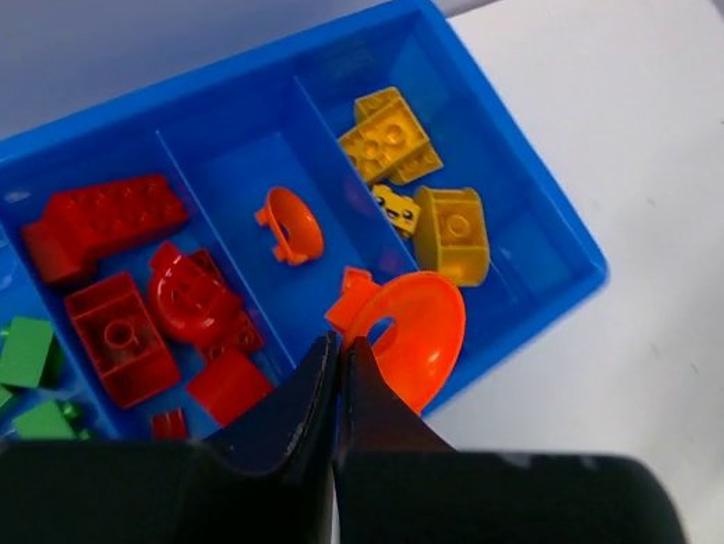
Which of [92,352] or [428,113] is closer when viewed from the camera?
[92,352]

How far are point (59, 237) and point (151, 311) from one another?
57 mm

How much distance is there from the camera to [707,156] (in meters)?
0.465

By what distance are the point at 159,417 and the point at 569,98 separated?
383 millimetres

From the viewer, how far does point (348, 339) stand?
0.136 metres

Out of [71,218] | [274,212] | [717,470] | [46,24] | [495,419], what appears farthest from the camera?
[717,470]

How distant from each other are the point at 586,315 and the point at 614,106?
187 mm

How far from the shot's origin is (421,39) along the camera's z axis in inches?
12.86

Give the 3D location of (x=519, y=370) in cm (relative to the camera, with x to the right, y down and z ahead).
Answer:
(10.5, 6.6, 36.2)

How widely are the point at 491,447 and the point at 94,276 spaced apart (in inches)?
10.07

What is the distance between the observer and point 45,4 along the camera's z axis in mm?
229

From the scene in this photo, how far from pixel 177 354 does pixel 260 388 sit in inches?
2.09

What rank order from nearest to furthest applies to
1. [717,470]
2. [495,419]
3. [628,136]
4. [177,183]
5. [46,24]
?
[46,24]
[177,183]
[495,419]
[717,470]
[628,136]

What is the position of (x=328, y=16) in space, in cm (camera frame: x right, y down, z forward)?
(-2.1, -16.4, 35.1)

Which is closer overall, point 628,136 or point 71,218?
point 71,218

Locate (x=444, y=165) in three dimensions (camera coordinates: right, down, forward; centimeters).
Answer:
(5.5, -7.1, 36.6)

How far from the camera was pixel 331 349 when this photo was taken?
12.9cm

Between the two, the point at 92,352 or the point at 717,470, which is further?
the point at 717,470

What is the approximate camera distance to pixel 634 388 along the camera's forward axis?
38.2cm

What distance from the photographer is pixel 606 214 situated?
0.418 metres

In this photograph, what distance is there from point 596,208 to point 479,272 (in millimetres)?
149

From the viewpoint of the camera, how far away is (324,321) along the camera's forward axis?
13.04 inches

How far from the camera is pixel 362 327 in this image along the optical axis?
144 mm
